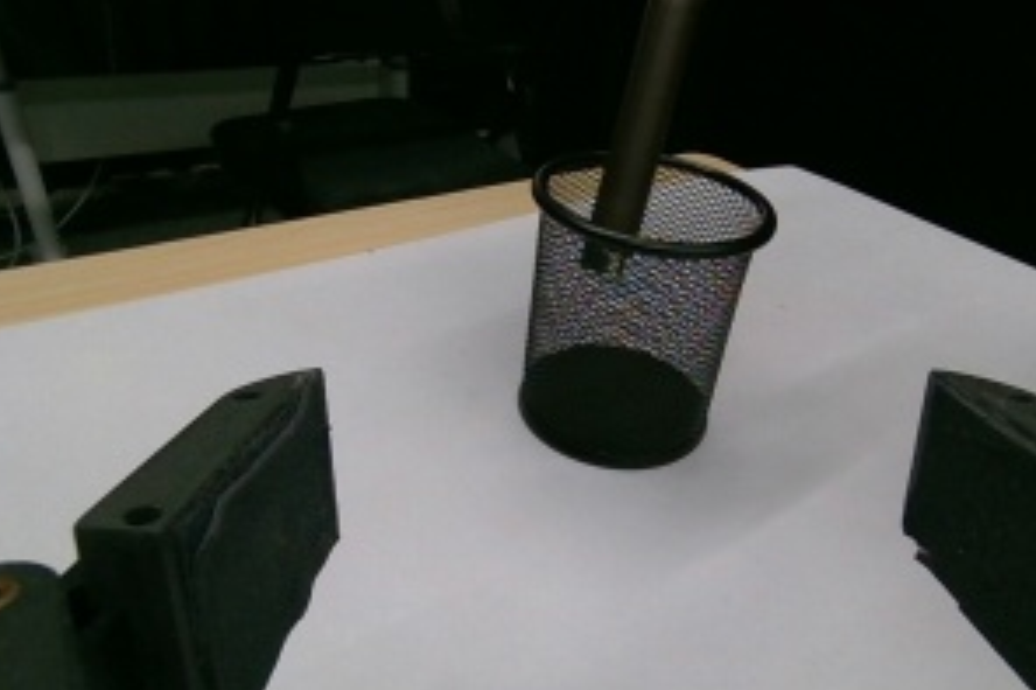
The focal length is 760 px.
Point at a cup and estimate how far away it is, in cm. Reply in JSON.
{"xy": [631, 292], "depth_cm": 25.6}
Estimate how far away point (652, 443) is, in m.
0.297
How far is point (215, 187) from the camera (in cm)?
188.8
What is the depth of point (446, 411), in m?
0.317
